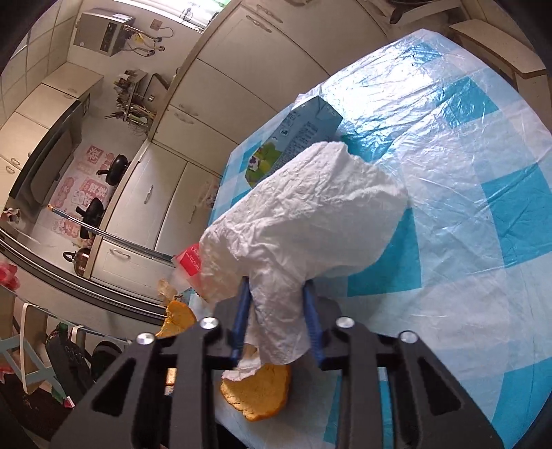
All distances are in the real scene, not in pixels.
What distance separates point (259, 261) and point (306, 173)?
0.187ft

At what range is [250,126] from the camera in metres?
1.15

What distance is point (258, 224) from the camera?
114mm

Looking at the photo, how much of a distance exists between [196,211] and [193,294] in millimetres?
1141

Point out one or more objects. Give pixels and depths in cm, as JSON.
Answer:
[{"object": "crumpled bag", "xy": [303, 221], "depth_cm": 10.8}, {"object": "milk carton", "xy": [296, 134], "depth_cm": 20.3}]

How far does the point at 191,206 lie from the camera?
4.458 ft

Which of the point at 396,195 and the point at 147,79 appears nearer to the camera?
the point at 396,195

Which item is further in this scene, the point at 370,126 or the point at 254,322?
the point at 370,126

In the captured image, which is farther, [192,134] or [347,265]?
[192,134]

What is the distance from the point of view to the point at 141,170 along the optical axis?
1.15 metres

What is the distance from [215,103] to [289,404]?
1274mm

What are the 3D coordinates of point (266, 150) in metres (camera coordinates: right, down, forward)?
(-0.010, -0.084, 0.210)

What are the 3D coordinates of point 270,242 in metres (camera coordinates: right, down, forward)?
(-0.003, 0.006, 0.110)

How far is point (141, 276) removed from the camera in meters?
1.00

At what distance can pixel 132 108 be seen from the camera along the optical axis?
4.297 ft

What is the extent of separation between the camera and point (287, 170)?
13.1 centimetres

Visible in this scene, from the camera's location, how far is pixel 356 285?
138mm

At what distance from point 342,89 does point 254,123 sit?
1014mm
